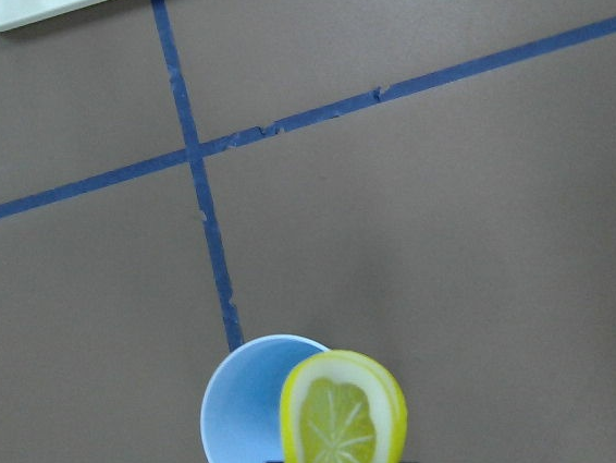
How much distance separates the camera from the lemon at (343, 424), in centimeters?
15.0

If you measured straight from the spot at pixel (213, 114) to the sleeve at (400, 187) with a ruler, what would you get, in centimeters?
sleeve not found

